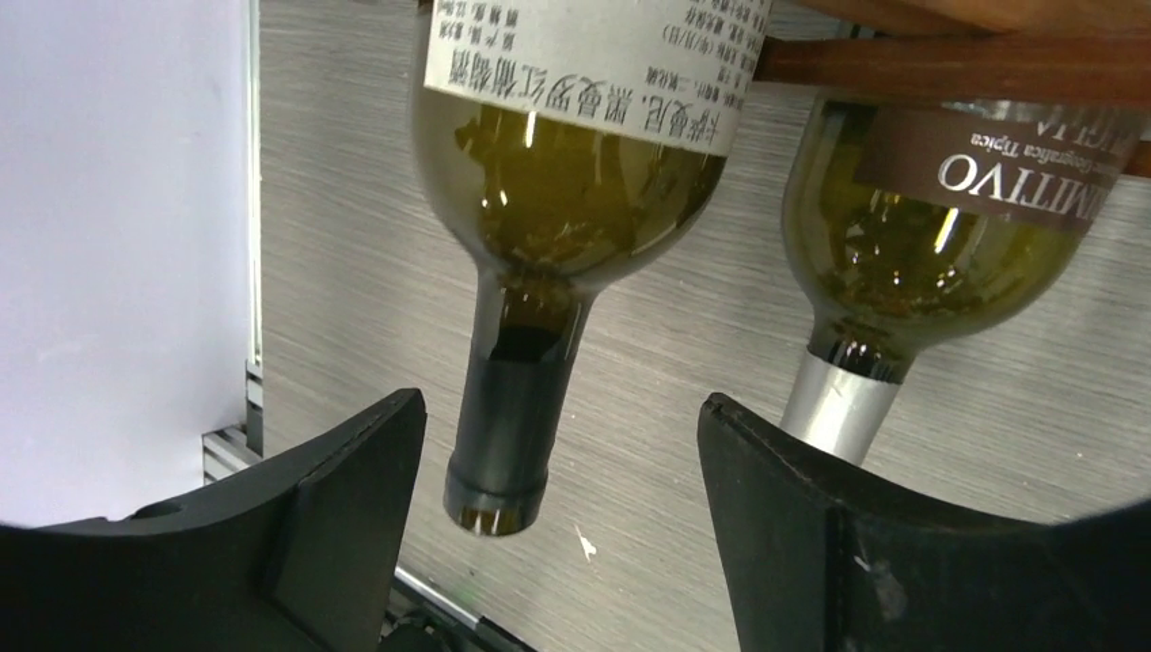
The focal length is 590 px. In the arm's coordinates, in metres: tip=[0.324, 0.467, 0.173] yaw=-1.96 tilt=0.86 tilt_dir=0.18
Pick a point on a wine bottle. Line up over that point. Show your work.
Wine bottle: at (945, 197)
Going straight down, the gripper lands at: (568, 398)
Gap right in the picture: about 0.079 m
Gap up in the picture: about 0.052 m
Picture right, in the arm's axes = (cos(yaw), sin(yaw)) = (cos(-1.96), sin(-1.96)) = (-0.379, -0.925)
Picture up, in the arm's axes = (-sin(yaw), cos(yaw)) = (0.925, -0.379)
Move = gap right * picture right + gap up * picture up = 0.079 * (-0.379, -0.925) + 0.052 * (0.925, -0.379) = (0.018, -0.093) m
New position = tip + move = (0.324, 0.467) + (0.018, -0.093) = (0.342, 0.374) m
Distance to move = sqrt(0.018^2 + (-0.093)^2) = 0.095 m
Lined up before the move (within 0.02 m)? 0.095 >= 0.02, so no
